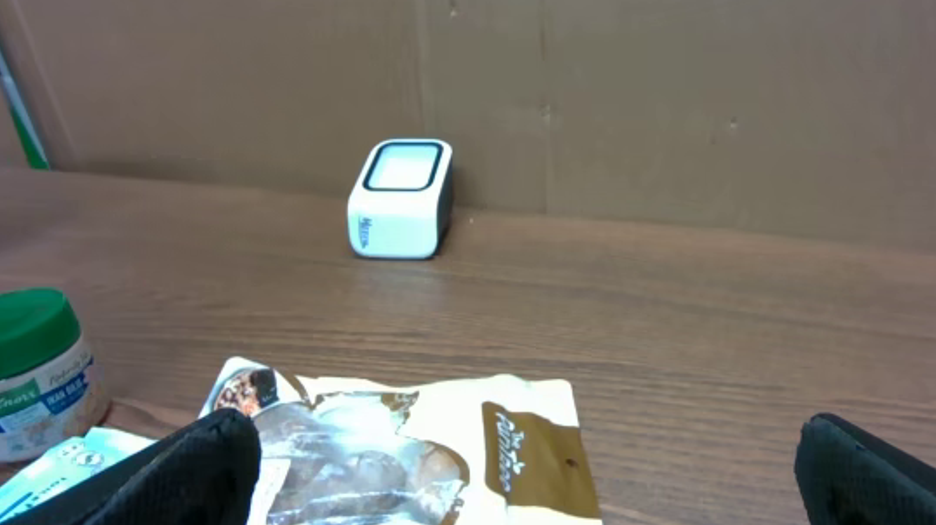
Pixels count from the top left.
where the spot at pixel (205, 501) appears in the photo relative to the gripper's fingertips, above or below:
below
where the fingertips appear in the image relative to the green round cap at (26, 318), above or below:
below
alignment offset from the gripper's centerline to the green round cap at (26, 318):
290 millimeters left; 107 millimeters down
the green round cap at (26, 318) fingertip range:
367 millimeters
